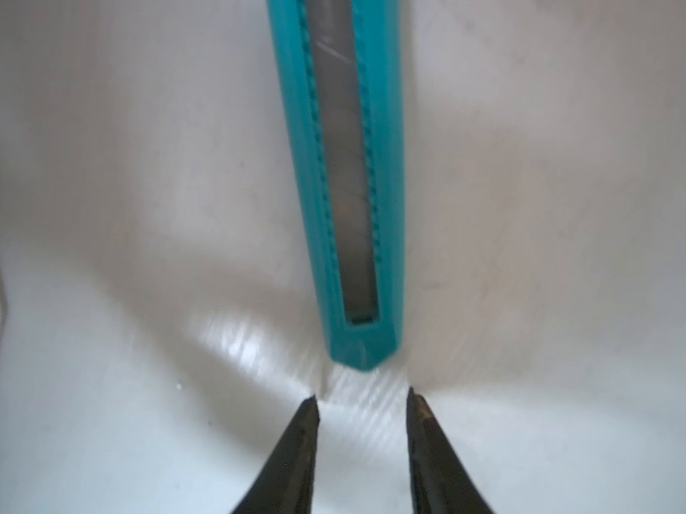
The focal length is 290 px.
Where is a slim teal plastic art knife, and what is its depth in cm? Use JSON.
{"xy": [335, 38], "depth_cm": 7.3}
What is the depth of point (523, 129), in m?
0.081
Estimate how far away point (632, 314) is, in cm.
9.9
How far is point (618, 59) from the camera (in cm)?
7.7
